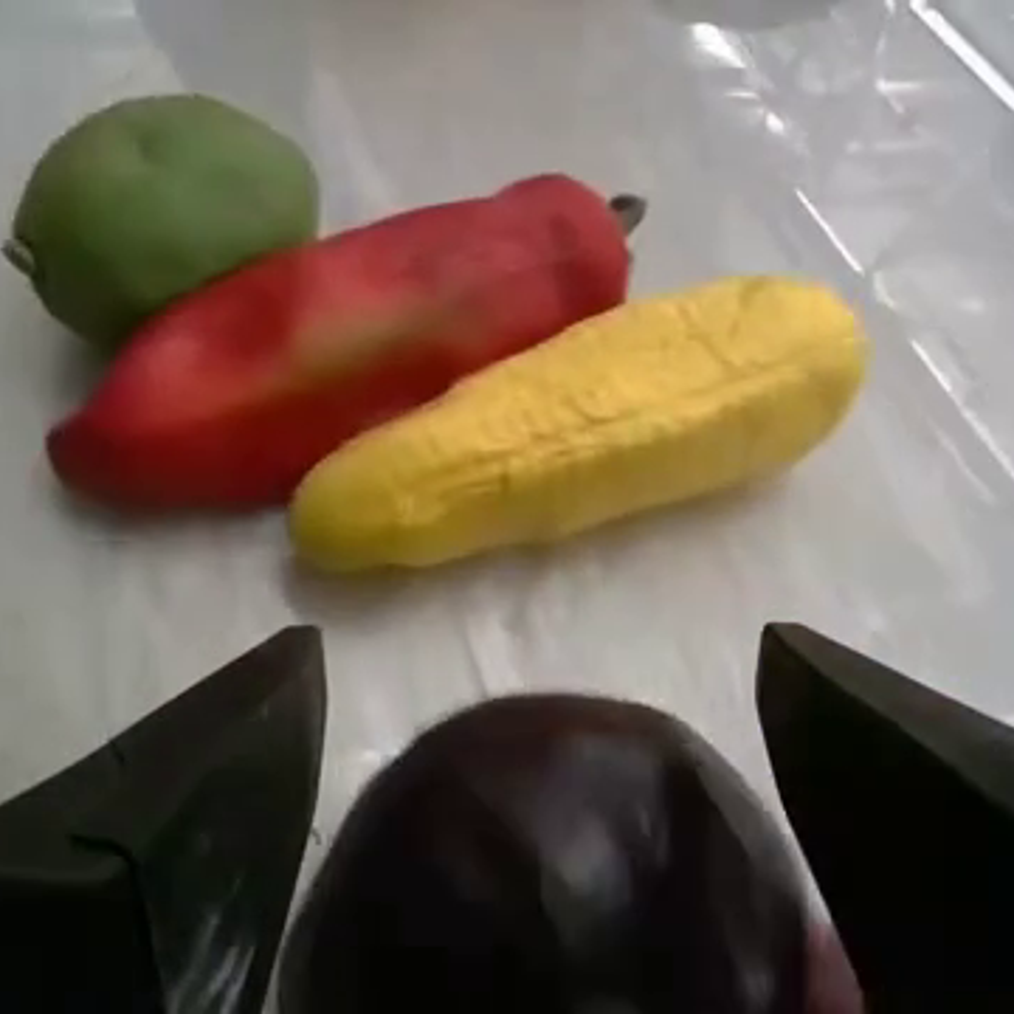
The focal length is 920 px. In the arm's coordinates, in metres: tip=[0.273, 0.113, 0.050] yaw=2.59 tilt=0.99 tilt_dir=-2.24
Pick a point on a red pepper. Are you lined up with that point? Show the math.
Red pepper: pixel (345, 328)
Spot straight below the gripper: (445, 838)
Gap right in the image ≈ -0.026 m
Gap up in the image ≈ 0.088 m
Image right, in the arm's axes = (cos(yaw), sin(yaw)) = (cos(2.59), sin(2.59)) = (-0.852, 0.524)
Image up, in the arm's axes = (-sin(yaw), cos(yaw)) = (-0.524, -0.852)
Move = gap right * image right + gap up * image up = -0.026 * (-0.852, 0.524) + 0.088 * (-0.524, -0.852) = (-0.024, -0.089) m
New position = tip + move = (0.273, 0.113) + (-0.024, -0.089) = (0.249, 0.024) m
Length of the move = sqrt((-0.024)^2 + (-0.089)^2) = 0.092 m
Lined up (within 0.02 m)? 0.092 >= 0.02, so no
